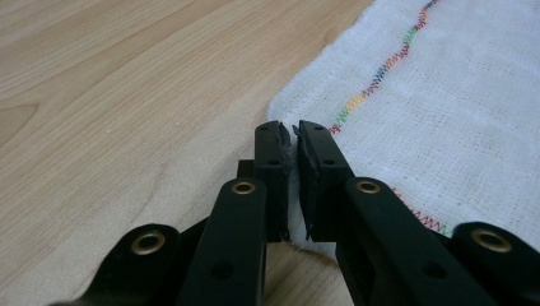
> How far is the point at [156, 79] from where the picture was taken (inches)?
5.1 in
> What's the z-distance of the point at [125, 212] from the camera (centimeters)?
10.1 cm
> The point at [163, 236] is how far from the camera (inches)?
2.4 in
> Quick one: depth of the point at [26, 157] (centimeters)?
10.8 cm
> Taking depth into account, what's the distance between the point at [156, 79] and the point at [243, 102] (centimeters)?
4.3 cm
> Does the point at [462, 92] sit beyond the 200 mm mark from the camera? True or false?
False
